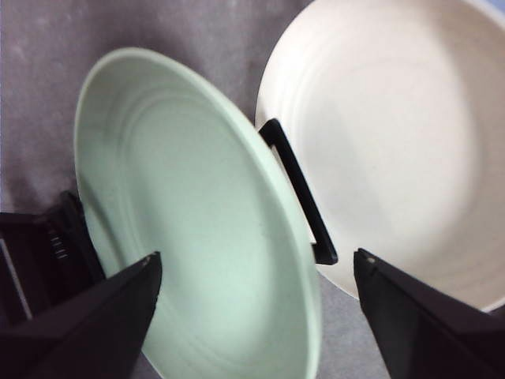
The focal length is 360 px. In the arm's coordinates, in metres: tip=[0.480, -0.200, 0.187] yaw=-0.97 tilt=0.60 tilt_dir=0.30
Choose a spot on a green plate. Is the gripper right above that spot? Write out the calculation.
Green plate: pixel (190, 229)
Going straight down, the gripper lands at: (240, 263)
Error right in the picture ≈ -0.024 m
Error up in the picture ≈ 0.020 m
Picture right, in the arm's axes = (cos(yaw), sin(yaw)) = (cos(-0.97), sin(-0.97)) = (0.565, -0.825)
Picture up, in the arm's axes = (-sin(yaw), cos(yaw)) = (0.825, 0.565)
Move = error right · picture right + error up · picture up = -0.024 · (0.565, -0.825) + 0.020 · (0.825, 0.565) = (0.003, 0.031) m
Goal = tip + move = (0.480, -0.200) + (0.003, 0.031) = (0.483, -0.169) m
Length of the move = √(0.003² + 0.031²) = 0.031 m
Lined up (within 0.02 m)? 0.031 ≥ 0.02, so no
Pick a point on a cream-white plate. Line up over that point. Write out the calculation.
Cream-white plate: pixel (394, 142)
Going straight down, the gripper lands at: (240, 263)
Error right in the picture ≈ 0.099 m
Error up in the picture ≈ 0.074 m
Picture right, in the arm's axes = (cos(yaw), sin(yaw)) = (cos(-0.97), sin(-0.97)) = (0.565, -0.825)
Picture up, in the arm's axes = (-sin(yaw), cos(yaw)) = (0.825, 0.565)
Move = error right · picture right + error up · picture up = 0.099 · (0.565, -0.825) + 0.074 · (0.825, 0.565) = (0.117, -0.040) m
Goal = tip + move = (0.480, -0.200) + (0.117, -0.040) = (0.597, -0.240) m
Length of the move = √(0.117² + (-0.040)²) = 0.124 m
Lined up before the move (within 0.02 m)? 0.124 ≥ 0.02, so no
